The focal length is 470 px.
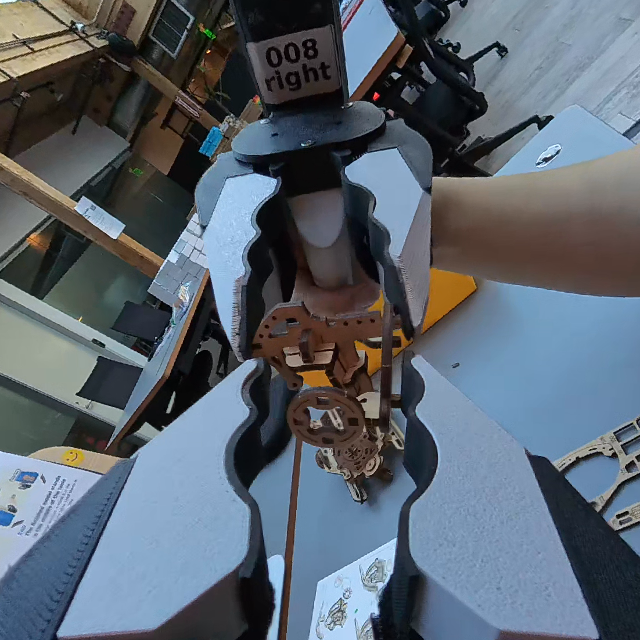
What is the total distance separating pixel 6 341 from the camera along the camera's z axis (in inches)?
194.32

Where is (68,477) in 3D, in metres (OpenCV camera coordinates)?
(-0.299, 0.192, 0.547)

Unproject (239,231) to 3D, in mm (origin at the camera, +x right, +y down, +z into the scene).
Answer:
(-29, -30, 180)

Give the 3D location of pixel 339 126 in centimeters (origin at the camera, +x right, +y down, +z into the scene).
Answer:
(1.0, -8.4, 23.0)

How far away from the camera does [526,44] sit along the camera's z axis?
9.859ft

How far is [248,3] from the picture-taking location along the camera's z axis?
21.9cm

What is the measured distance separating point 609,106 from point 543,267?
2068mm

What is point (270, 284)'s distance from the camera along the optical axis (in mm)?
202

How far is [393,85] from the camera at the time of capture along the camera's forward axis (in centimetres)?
185.0

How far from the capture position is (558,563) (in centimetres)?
6.5

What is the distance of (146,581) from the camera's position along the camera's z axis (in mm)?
65

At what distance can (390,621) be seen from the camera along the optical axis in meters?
0.37

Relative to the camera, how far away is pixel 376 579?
43.5 centimetres
